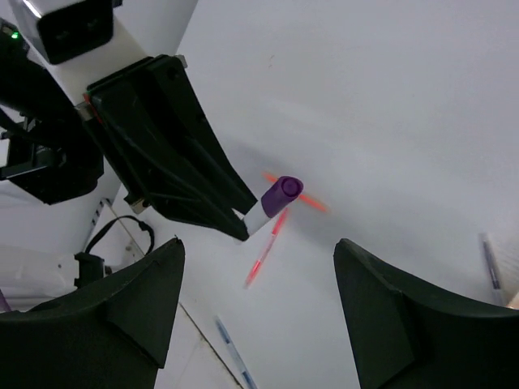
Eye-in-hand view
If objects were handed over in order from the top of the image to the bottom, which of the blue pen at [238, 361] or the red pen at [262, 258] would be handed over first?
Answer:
the red pen
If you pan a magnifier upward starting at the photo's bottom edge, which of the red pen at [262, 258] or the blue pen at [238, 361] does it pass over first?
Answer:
the blue pen
